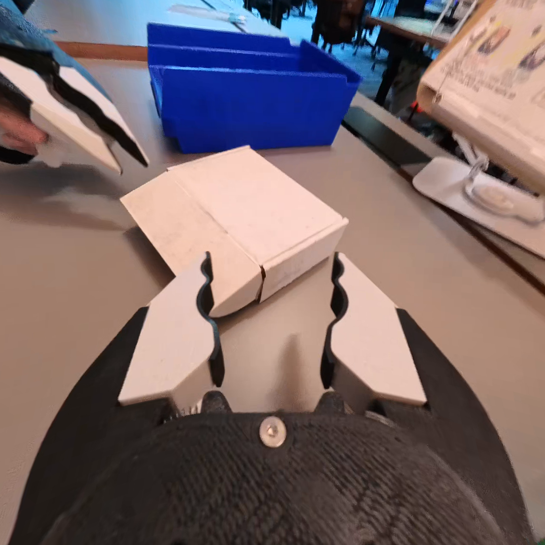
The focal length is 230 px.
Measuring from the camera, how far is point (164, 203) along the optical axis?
8.16 inches

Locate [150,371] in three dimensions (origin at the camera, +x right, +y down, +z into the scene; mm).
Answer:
(-35, 28, 65)

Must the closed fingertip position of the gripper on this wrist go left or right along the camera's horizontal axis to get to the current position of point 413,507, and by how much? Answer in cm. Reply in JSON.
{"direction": "right", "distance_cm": 2.5}

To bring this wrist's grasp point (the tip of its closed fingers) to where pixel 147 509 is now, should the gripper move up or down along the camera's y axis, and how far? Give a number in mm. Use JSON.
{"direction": "down", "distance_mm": 55}

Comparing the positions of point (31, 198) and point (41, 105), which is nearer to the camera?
point (41, 105)

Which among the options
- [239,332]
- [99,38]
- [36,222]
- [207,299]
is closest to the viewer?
[207,299]

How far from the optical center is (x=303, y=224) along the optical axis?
20.5 cm

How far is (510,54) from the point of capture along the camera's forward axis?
26.6 cm

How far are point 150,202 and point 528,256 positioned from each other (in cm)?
47.0

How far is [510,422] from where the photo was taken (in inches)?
7.13

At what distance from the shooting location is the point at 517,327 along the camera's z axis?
0.776 feet

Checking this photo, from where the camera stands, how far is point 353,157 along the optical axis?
0.405 m

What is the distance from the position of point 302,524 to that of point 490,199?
0.491m

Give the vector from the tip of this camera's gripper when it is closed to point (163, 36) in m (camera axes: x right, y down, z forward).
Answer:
(-0.178, -0.372, 0.221)

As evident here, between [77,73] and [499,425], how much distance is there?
1.564ft

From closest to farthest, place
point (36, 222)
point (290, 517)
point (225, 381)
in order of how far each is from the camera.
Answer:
point (290, 517), point (225, 381), point (36, 222)

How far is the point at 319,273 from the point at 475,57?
1.150 feet

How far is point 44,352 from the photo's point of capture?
167 mm

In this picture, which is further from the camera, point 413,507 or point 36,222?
point 36,222

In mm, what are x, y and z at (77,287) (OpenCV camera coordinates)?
(-169, 13, 199)

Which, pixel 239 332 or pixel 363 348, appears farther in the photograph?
pixel 239 332

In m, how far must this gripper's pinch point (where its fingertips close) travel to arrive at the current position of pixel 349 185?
0.262

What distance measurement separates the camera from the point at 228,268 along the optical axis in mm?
173

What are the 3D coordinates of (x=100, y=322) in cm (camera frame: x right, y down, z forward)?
(-13.9, 4.0, 18.5)

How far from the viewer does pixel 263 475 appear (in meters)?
0.043

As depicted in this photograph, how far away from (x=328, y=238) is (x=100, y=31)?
0.829 metres

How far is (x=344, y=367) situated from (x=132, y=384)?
0.195 feet
